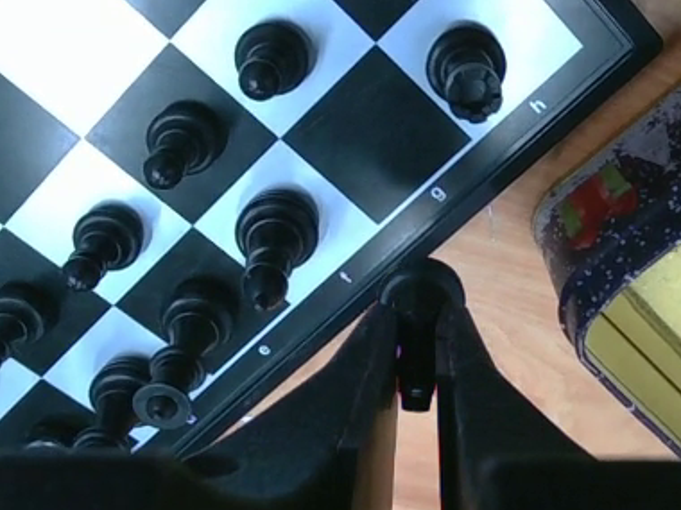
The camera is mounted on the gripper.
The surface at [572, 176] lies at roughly 19.3 cm from the camera.
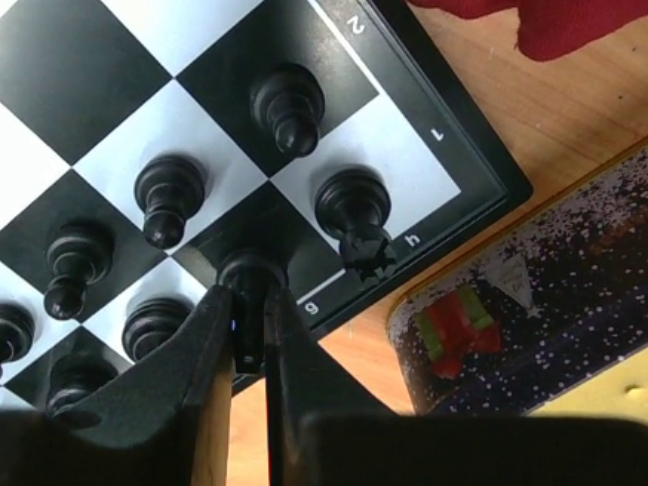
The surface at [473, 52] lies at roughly 15.3 cm from the camera.
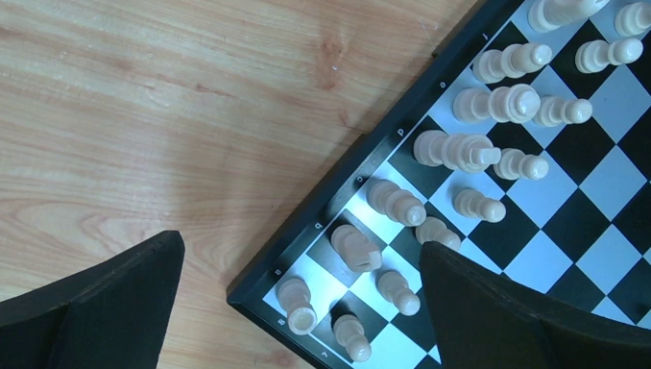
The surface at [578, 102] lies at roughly 20.2 cm from the camera.
